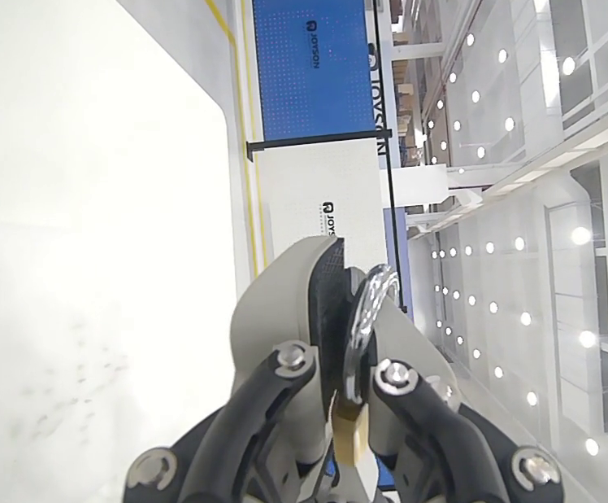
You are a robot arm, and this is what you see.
lens-to-spot at pixel (42,432) distance: 0.26 meters.
the spot at pixel (498,236) depth: 8.48 meters.
viewer distance to the spot at pixel (601,286): 6.22 meters.
distance from camera to the spot at pixel (554,234): 7.10 meters.
foreground pick, the spot at pixel (373,43) vs the spot at pixel (584,75): The spot at pixel (373,43).
depth to the spot at pixel (448,220): 9.28 meters.
